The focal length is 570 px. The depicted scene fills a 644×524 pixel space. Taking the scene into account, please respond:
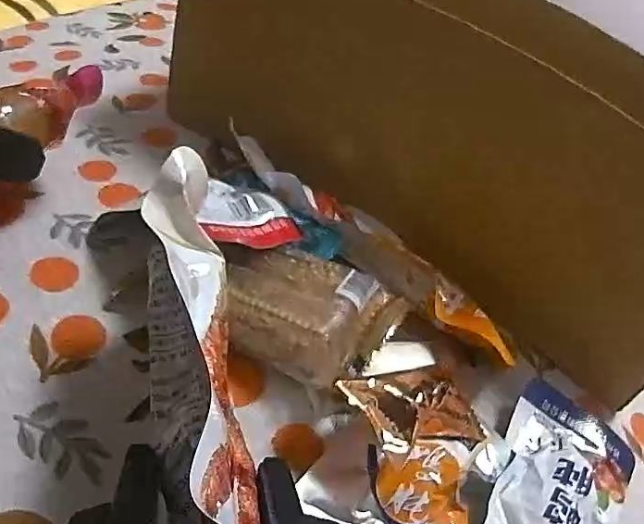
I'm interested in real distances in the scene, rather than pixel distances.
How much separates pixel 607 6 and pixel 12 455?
2184 mm

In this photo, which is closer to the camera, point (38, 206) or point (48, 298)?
point (48, 298)

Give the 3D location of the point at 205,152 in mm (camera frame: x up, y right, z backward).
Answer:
(63, -64, -314)

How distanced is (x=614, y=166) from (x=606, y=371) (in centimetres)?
10.0

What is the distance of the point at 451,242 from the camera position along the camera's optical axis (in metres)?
0.27

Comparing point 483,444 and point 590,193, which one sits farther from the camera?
point 590,193

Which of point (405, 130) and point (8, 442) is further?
point (405, 130)

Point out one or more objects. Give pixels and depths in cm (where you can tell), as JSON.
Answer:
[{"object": "white pouch", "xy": [562, 490], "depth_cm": 18.9}, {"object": "cracker pack", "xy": [303, 305], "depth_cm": 20.2}, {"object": "orange foil bag", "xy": [413, 442], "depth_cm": 18.2}, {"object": "long white chicken-feet packet", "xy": [191, 350]}]

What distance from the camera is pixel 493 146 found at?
23.3 cm

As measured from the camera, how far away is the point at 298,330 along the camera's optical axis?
0.632 feet

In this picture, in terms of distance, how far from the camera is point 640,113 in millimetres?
383

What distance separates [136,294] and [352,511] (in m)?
0.12

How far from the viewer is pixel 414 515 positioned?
0.570 feet

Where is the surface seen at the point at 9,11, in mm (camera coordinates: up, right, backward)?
(304, -344, -545)

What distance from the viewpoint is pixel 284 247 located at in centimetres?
22.6

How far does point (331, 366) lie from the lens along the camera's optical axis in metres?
0.19

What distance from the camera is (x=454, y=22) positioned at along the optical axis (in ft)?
0.70

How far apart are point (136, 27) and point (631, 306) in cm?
42.3
